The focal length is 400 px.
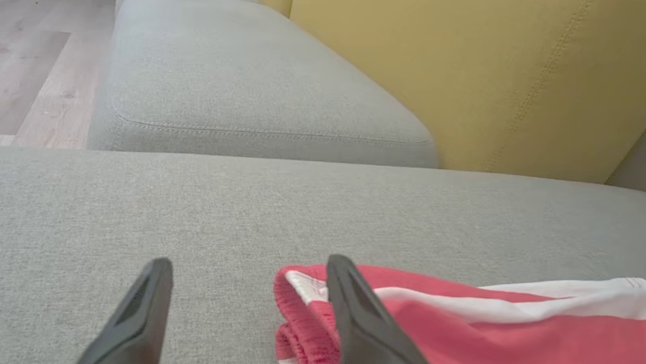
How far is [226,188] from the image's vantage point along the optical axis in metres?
0.337

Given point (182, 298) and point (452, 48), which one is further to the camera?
point (452, 48)

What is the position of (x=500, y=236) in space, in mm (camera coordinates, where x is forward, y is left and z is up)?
(367, -150, -48)

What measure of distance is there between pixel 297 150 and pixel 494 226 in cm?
29.9

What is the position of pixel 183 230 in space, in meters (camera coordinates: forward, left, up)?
(0.268, 0.098, -0.034)

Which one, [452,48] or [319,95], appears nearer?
[319,95]

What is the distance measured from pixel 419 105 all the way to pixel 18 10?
250.7 centimetres

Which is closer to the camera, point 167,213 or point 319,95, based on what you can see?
point 167,213

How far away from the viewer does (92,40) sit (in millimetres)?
1924

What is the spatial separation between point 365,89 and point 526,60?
0.815 ft

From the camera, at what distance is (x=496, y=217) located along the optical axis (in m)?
0.402

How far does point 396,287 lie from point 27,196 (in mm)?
270

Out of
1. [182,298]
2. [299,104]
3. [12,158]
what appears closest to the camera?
[182,298]

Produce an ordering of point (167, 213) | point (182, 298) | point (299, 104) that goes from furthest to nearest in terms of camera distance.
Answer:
1. point (299, 104)
2. point (167, 213)
3. point (182, 298)

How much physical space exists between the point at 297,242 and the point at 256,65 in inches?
20.10

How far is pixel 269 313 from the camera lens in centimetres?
22.2

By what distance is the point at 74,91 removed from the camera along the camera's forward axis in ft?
4.365

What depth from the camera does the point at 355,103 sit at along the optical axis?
27.55 inches

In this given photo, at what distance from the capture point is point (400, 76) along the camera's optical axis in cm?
91.4

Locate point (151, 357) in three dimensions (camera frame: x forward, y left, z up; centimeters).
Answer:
(7.2, 3.4, -3.6)

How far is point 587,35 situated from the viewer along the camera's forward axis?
2.053ft

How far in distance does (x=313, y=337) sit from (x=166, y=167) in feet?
0.826

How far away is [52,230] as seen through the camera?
23.5 cm
